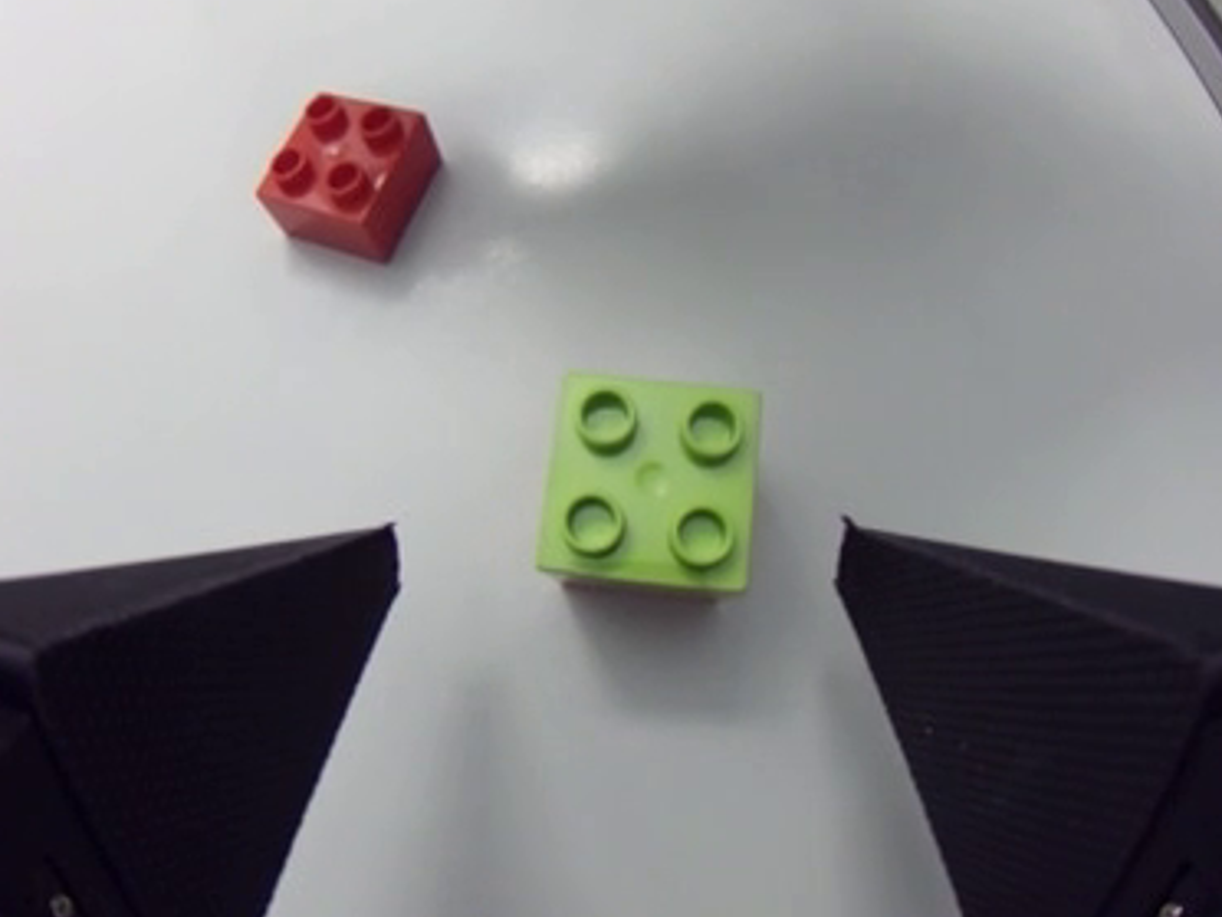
**Question:** width of the green brick at x=652, y=478? Report lengths in cm.
**Answer:** 3.1 centimeters

**Question:** How far is the red duplo brick at x=353, y=172 from where the picture was taken? Report lengths in cm.
**Answer:** 15.5 centimeters

